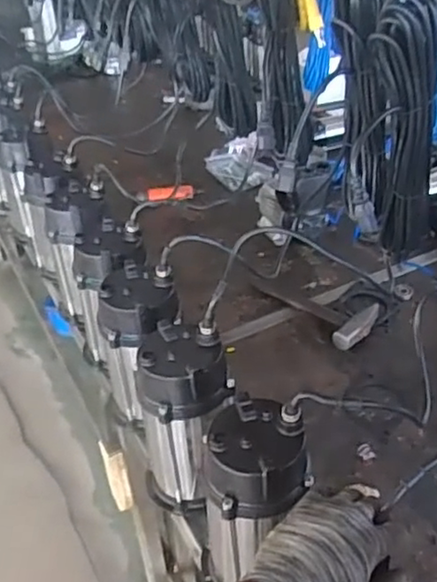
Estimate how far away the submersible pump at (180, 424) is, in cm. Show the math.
Edge pixels: (174, 323), (201, 506)
Real size across the line of sight: about 25.6 cm
Size in pixels = sqrt((201 - 174)^2 + (506 - 323)^2) = 185 px
Focal length: about 630 px
Depth = focal length * real size / size in pixels = 630 * 25.6 / 185 = 87.2 cm
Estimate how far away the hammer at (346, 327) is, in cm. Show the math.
Edge pixels: (253, 285), (380, 313)
Real size across the line of sight: about 26.4 cm
Size in pixels = sqrt((380 - 253)^2 + (313 - 285)^2) = 130 px
Depth = focal length * real size / size in pixels = 630 * 26.4 / 130 = 127.9 cm
